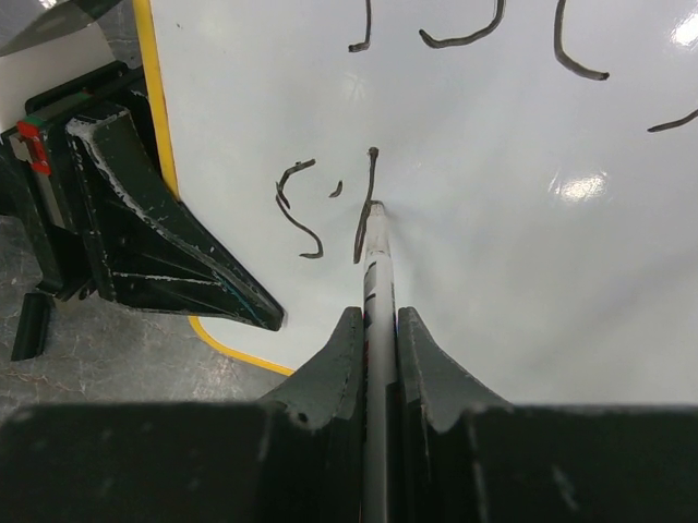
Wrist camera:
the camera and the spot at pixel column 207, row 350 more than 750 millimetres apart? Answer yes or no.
no
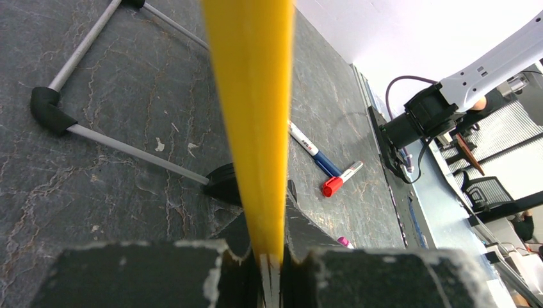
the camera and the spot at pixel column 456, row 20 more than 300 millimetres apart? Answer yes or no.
yes
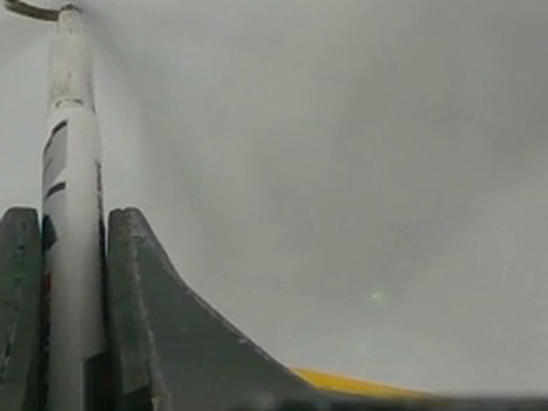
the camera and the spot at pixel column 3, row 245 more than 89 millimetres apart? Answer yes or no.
yes
